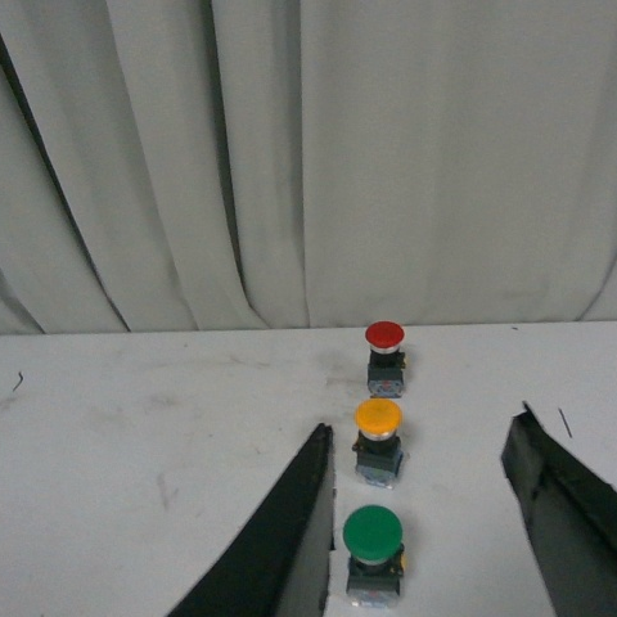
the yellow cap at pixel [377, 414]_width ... 36mm
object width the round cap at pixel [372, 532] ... 36mm
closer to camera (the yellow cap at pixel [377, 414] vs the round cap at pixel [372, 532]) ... the round cap
